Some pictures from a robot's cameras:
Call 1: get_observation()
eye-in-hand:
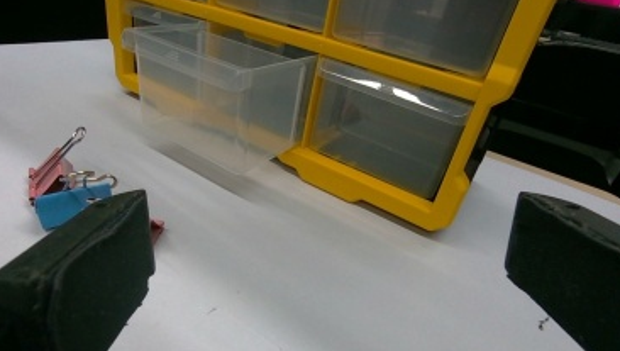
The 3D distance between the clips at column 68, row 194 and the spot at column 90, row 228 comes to 0.186 m.
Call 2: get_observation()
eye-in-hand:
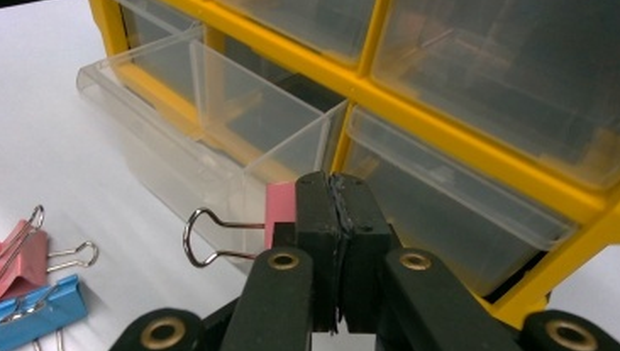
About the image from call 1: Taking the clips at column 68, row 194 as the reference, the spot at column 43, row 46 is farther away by 0.303 m.
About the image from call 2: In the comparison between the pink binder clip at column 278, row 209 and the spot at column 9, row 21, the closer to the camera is the pink binder clip at column 278, row 209.
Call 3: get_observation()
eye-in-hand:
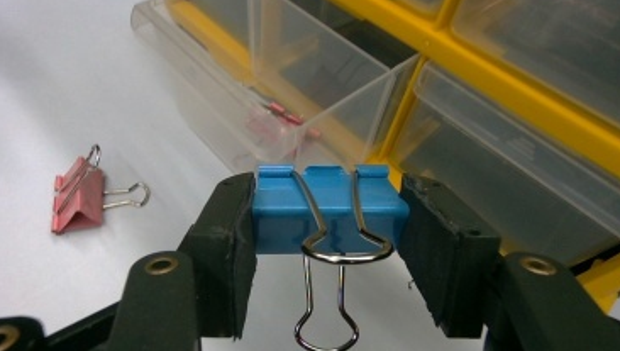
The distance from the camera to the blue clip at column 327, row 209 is 0.094 m.
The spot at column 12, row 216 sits 0.218 m from the camera.
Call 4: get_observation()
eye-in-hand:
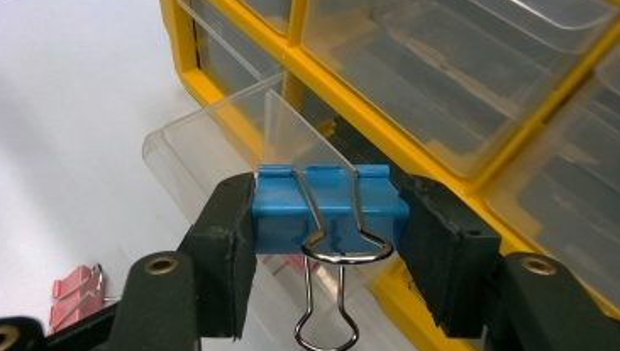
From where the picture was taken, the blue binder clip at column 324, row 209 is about 0.091 m away.
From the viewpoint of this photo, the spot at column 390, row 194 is 0.100 m away.
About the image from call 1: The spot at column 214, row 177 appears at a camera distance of 0.307 m.
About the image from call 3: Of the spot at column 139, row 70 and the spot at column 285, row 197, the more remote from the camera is the spot at column 139, row 70.
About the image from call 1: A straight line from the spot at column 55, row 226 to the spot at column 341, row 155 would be 0.212 m long.
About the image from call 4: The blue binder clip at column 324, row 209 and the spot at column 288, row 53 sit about 0.137 m from each other.
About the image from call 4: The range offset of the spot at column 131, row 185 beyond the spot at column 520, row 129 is 0.144 m.
